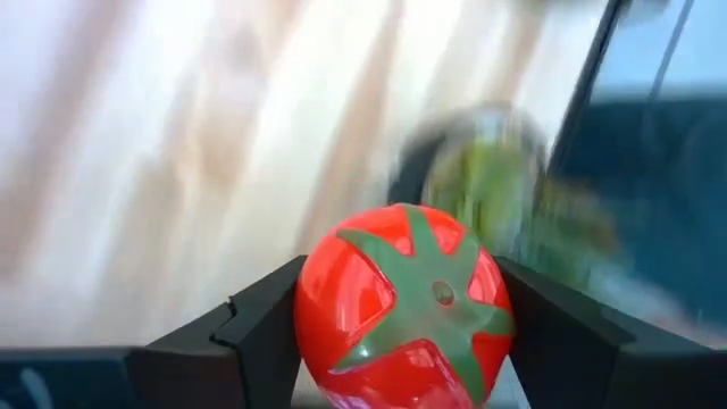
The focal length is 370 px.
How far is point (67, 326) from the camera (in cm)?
18.6
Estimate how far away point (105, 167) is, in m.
0.187
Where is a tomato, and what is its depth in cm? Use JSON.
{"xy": [404, 325], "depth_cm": 7.6}
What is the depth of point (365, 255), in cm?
8.3
